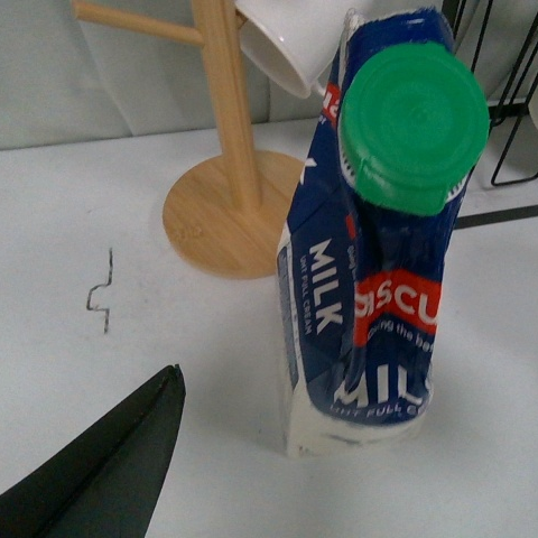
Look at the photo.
Operator: Tell me the sideways distance I'd have to cover to line up with the milk at 391,281. [centimeters] Return JSON. Count left as positive.
Robot: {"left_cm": -0.9}
Operator: Does the TCP fall short of the milk at 391,281 after 3.3cm along its heading? Return JSON.
Robot: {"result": false}
Operator: Looking through the gripper camera, what's the vertical distance between the gripper's aim line and the milk at 391,281 in centimeters? Return JSON. Count down as positive.
Robot: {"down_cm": -1.3}
